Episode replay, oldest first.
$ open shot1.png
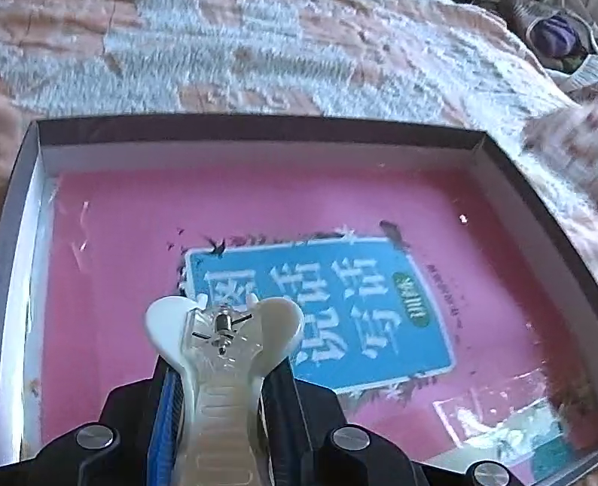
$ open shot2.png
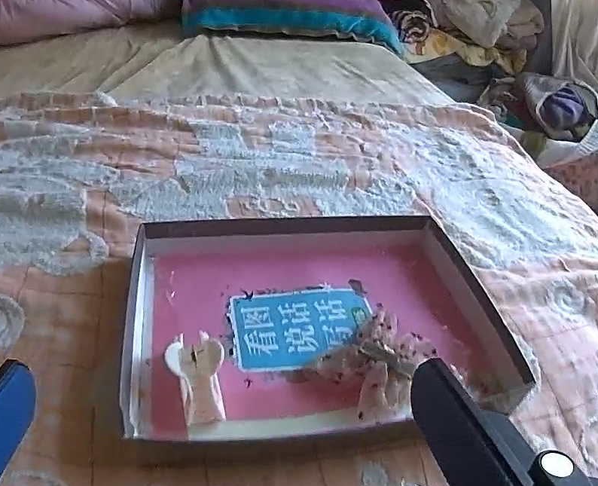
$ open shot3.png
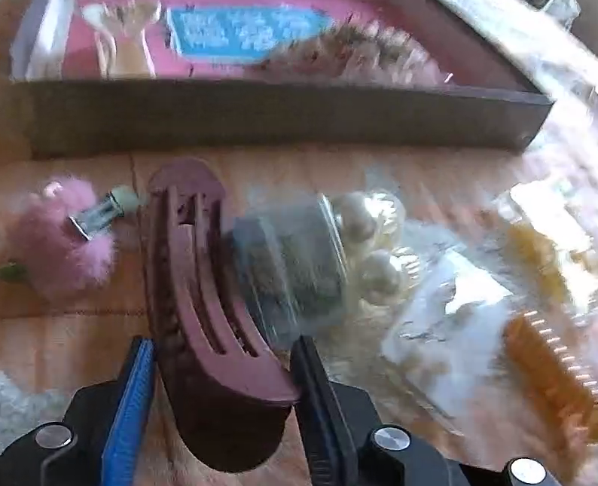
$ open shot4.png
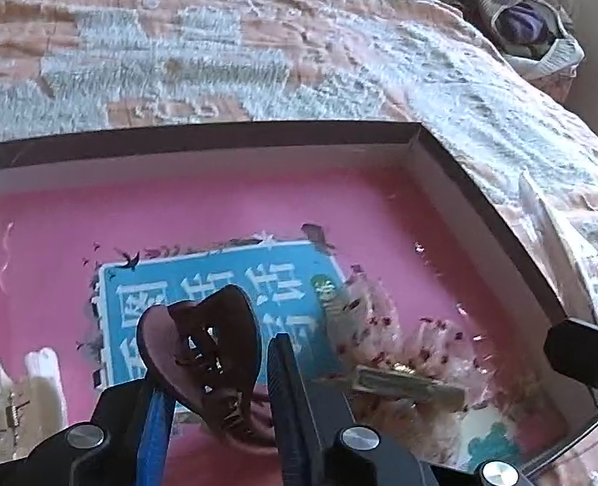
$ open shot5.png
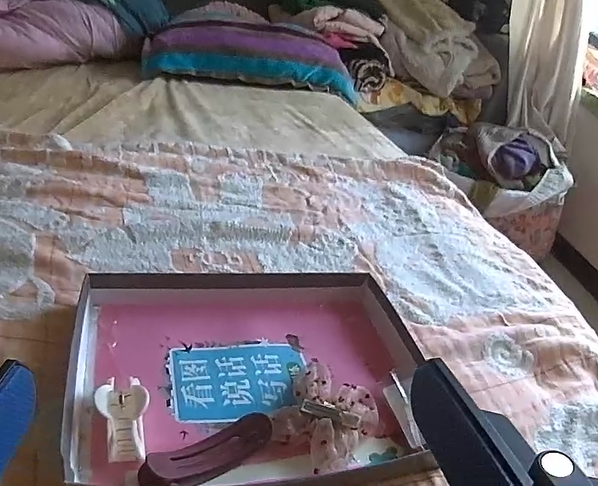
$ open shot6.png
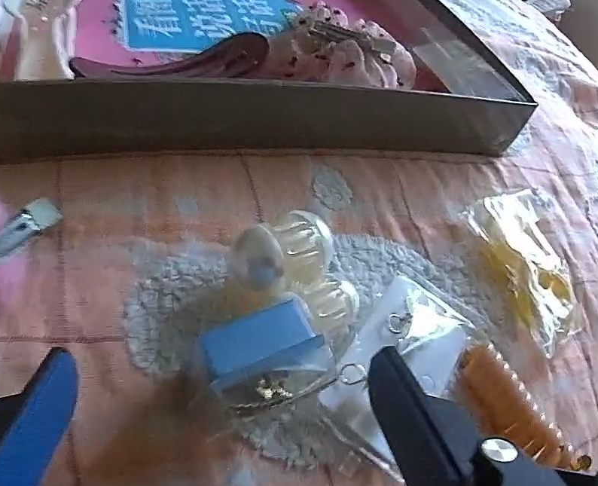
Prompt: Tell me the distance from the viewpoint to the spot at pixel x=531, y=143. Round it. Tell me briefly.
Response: Roughly 29 cm.

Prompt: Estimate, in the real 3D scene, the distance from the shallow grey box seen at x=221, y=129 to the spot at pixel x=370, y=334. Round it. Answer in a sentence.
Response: The distance is about 10 cm.

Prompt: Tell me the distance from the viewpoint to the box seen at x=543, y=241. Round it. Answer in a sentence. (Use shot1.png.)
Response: The depth is 27 cm.

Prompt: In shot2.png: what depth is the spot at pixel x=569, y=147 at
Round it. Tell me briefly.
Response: Estimated at 137 cm.

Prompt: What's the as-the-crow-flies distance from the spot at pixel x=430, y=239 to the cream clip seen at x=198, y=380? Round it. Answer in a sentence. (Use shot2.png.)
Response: My estimate is 29 cm.

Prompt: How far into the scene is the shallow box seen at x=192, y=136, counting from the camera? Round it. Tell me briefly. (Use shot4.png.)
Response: Looks like 26 cm.

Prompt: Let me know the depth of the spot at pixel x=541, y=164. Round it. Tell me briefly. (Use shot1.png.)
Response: Approximately 39 cm.

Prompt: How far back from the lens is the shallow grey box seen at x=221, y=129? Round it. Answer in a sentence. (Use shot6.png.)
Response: That's 18 cm.

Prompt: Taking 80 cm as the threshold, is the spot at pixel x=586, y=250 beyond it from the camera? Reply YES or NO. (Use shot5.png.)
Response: YES

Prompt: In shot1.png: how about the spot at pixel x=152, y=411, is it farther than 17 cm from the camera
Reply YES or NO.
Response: NO

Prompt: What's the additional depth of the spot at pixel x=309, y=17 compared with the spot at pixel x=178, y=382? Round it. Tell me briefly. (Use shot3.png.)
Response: Around 21 cm, I think.

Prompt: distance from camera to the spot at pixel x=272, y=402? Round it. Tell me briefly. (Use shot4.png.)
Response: 10 cm, roughly.

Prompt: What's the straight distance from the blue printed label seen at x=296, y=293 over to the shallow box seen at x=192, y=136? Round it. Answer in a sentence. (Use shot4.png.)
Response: I'd say 11 cm.

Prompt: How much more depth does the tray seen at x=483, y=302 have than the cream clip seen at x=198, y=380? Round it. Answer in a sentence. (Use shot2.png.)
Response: The tray seen at x=483, y=302 is farther by 10 cm.

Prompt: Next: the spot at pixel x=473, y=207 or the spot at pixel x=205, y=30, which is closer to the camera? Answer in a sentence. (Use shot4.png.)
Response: The spot at pixel x=473, y=207 sits closer.

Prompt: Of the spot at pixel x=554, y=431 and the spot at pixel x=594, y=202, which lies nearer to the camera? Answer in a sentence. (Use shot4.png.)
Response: The spot at pixel x=554, y=431 is nearer.

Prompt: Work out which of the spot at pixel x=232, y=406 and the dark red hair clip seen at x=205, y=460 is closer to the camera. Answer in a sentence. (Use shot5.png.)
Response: That's the dark red hair clip seen at x=205, y=460.

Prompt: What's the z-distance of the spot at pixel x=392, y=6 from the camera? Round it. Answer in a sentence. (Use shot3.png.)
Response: It's roughly 38 cm from the lens.

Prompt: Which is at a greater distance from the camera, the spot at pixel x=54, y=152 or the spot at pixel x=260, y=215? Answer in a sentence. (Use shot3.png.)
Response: The spot at pixel x=54, y=152 is more distant.

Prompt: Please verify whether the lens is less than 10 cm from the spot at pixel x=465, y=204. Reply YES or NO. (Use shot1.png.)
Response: NO

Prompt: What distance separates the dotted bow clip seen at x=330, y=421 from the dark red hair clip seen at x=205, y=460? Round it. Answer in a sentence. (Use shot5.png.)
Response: I get 10 cm.

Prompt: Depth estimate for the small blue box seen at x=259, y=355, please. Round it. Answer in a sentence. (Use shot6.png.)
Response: That's 11 cm.

